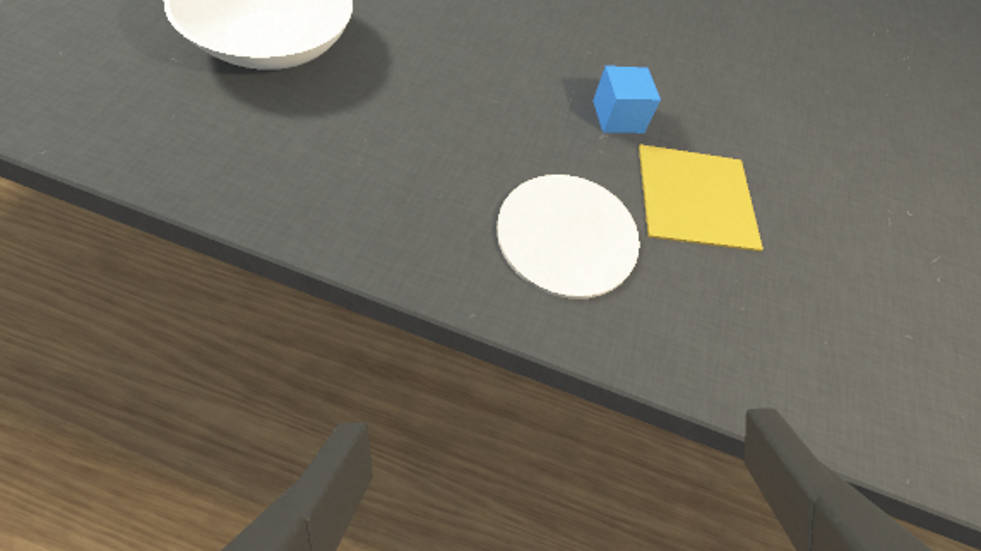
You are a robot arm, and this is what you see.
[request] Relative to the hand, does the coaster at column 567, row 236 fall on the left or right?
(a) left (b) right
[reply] (b)
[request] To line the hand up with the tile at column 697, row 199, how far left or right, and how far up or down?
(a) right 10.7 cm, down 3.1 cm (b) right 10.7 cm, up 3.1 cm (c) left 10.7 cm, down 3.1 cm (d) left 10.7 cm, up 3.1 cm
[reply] (b)
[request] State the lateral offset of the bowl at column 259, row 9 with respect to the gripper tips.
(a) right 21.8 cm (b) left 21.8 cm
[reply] (b)
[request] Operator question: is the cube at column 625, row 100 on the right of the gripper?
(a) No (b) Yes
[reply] (b)
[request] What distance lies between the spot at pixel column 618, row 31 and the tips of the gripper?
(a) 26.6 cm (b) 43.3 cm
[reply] (b)
